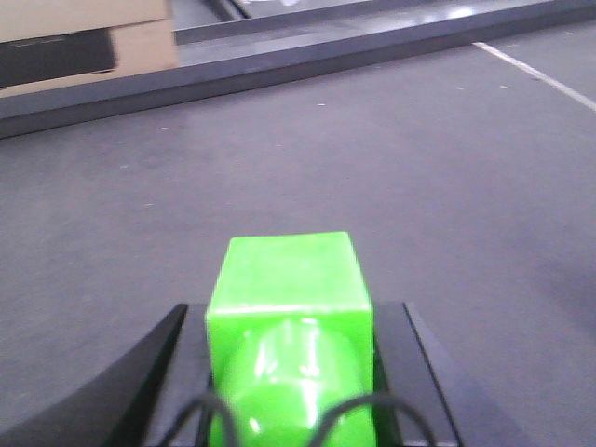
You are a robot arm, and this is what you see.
Operator: The dark raised rail at pixel (307, 60): less than 80in from camera?
(A) No (B) Yes
Robot: B
Operator: What's nearer the camera in this picture, the cardboard box at pixel (83, 43) or the point at (318, 365)?
(A) the cardboard box at pixel (83, 43) (B) the point at (318, 365)
Robot: B
Operator: For this image, determine the depth of the point at (58, 200).
(A) 28.3in (B) 56.8in
Robot: A
Operator: How far is it from the dark raised rail at pixel (307, 60) over to the cardboard box at pixel (83, 43)?
(A) 9.3in (B) 17.5in
Robot: B
Operator: Guess how far the point at (182, 128) is from the lens.
(A) 34.4in (B) 16.0in
Robot: A
Operator: Please tell me the depth of the point at (182, 343) as seen from the camera.
(A) 2.0in (B) 0.9in (C) 0.5in (D) 4.0in
Robot: D
